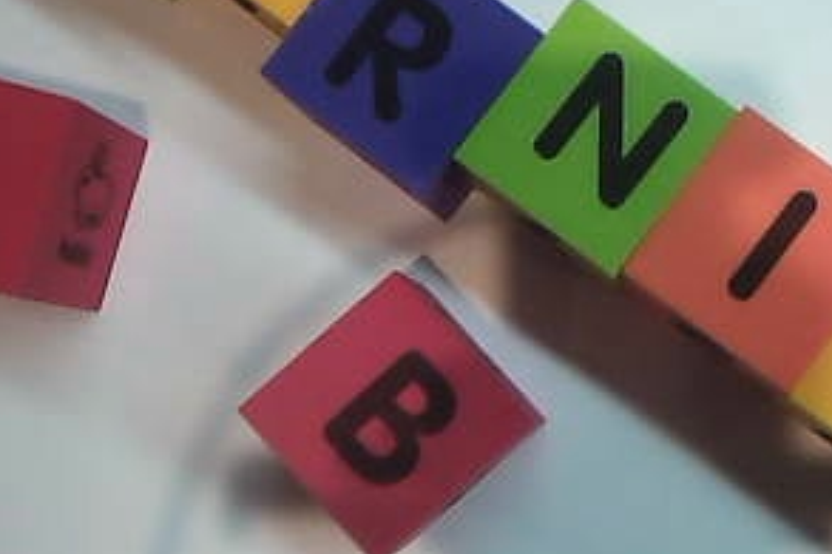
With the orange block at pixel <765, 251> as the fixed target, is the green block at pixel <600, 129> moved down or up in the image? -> down
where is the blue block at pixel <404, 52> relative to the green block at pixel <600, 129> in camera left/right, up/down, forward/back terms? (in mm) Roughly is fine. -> 47 to the left, 19 up and 2 forward
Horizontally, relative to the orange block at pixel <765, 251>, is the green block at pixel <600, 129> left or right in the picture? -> left
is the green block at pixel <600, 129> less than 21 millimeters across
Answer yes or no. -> no
